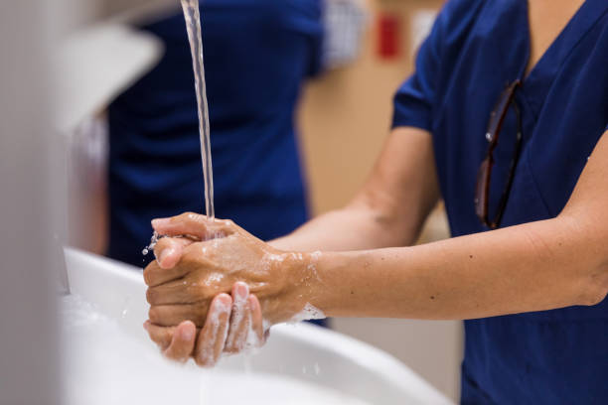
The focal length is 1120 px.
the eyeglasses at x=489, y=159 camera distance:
115.7 cm
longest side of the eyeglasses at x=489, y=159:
15.1 cm
